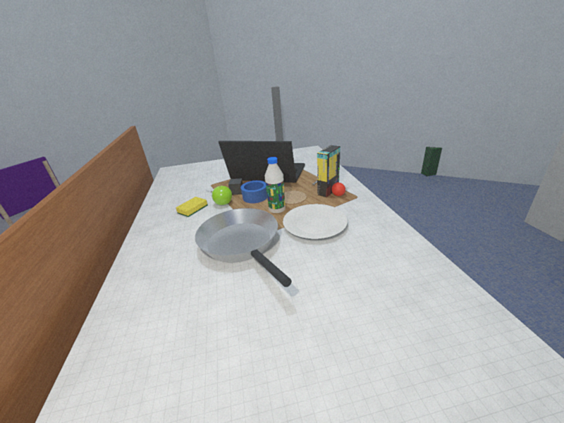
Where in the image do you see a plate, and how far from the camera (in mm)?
[315, 221], 875 mm

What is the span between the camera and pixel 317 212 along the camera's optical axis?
3.009 feet

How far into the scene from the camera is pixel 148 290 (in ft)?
2.218

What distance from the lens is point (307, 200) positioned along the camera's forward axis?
3.310ft

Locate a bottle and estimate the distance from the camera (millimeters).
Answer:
(275, 187), 898 millimeters

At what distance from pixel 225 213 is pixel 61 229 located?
42.0 cm

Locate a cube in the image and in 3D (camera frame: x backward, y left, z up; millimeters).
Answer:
(235, 186), at (-1076, 181, 98)

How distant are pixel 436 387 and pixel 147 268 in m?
0.696

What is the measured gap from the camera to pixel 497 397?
1.380 feet

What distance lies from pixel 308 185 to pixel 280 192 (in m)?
0.233

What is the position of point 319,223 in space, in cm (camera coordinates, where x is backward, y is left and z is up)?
(-86.6, -11.9, -3.7)

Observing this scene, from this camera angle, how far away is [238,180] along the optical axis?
3.605 ft

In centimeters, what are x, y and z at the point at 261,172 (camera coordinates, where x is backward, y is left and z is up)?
(-115.2, 8.7, 16.4)

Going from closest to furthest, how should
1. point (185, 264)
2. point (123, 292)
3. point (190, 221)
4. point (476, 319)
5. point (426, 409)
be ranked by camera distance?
point (426, 409), point (476, 319), point (123, 292), point (185, 264), point (190, 221)

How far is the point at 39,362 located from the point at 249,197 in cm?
68.5

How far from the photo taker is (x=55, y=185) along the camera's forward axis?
220.5cm

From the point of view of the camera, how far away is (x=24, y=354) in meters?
0.504

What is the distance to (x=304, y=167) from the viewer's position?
1.294 m

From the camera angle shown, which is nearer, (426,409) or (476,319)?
(426,409)

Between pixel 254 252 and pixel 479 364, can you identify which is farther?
pixel 254 252
